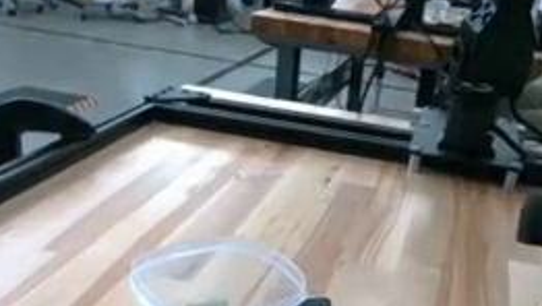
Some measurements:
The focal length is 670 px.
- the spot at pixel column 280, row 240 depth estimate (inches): 21.4
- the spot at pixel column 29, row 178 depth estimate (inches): 24.4
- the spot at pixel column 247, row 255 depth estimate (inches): 20.1
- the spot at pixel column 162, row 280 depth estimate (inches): 18.1
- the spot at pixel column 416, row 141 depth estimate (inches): 29.9
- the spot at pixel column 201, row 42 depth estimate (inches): 190.9
